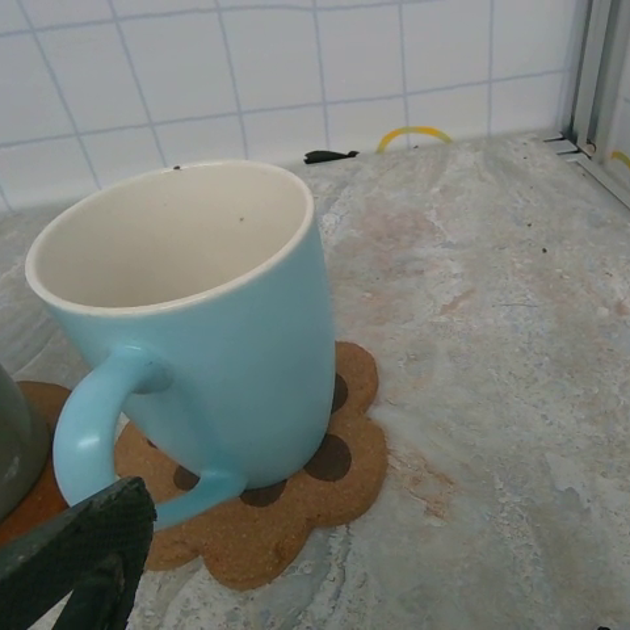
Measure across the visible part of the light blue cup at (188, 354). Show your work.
Actual size ≈ 11.4 cm
Edge pixels: (161, 170), (211, 507)
Size in the image = √((211 − 161)² + (507 − 170)²) = 341 px
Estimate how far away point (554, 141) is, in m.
0.470
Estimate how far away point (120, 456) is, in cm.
21.6
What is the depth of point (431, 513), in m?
0.195
